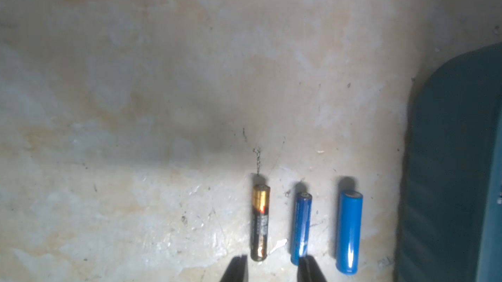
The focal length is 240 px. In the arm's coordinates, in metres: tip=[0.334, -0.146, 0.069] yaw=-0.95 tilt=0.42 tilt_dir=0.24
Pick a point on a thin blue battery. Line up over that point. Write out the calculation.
Thin blue battery: pixel (304, 199)
Where the gripper would land: (268, 216)
Error right in the picture ≈ 0.021 m
Error up in the picture ≈ 0.009 m
Picture right, in the arm's axes = (cos(yaw), sin(yaw)) = (cos(-0.95), sin(-0.95)) = (0.582, -0.813)
Picture up, in the arm's axes = (-sin(yaw), cos(yaw)) = (0.813, 0.582)
Move = error right * picture right + error up * picture up = 0.021 * (0.582, -0.813) + 0.009 * (0.813, 0.582) = (0.020, -0.012) m
Target = tip + move = (0.334, -0.146) + (0.020, -0.012) = (0.354, -0.158) m
Length of the move = sqrt(0.020^2 + (-0.012)^2) = 0.023 m
Lined up before moving (within 0.02 m)? 0.023 >= 0.02, so no
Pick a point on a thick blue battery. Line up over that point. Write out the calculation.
Thick blue battery: pixel (351, 198)
Where the gripper would land: (268, 216)
Error right in the picture ≈ 0.051 m
Error up in the picture ≈ 0.009 m
Picture right, in the arm's axes = (cos(yaw), sin(yaw)) = (cos(-0.95), sin(-0.95)) = (0.582, -0.813)
Picture up, in the arm's axes = (-sin(yaw), cos(yaw)) = (0.813, 0.582)
Move = error right * picture right + error up * picture up = 0.051 * (0.582, -0.813) + 0.009 * (0.813, 0.582) = (0.037, -0.036) m
Target = tip + move = (0.334, -0.146) + (0.037, -0.036) = (0.371, -0.182) m
Length of the move = sqrt(0.037^2 + (-0.036)^2) = 0.052 m
Lined up before moving (within 0.02 m)? 0.052 >= 0.02, so no
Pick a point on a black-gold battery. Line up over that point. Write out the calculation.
Black-gold battery: pixel (260, 190)
Where the gripper would land: (268, 216)
Error right in the picture ≈ -0.005 m
Error up in the picture ≈ 0.016 m
Picture right, in the arm's axes = (cos(yaw), sin(yaw)) = (cos(-0.95), sin(-0.95)) = (0.582, -0.813)
Picture up, in the arm's axes = (-sin(yaw), cos(yaw)) = (0.813, 0.582)
Move = error right * picture right + error up * picture up = -0.005 * (0.582, -0.813) + 0.016 * (0.813, 0.582) = (0.010, 0.013) m
Target = tip + move = (0.334, -0.146) + (0.010, 0.013) = (0.344, -0.133) m
Length of the move = sqrt(0.010^2 + 0.013^2) = 0.016 m
Lined up before moving (within 0.02 m)? 0.016 < 0.02, so yes
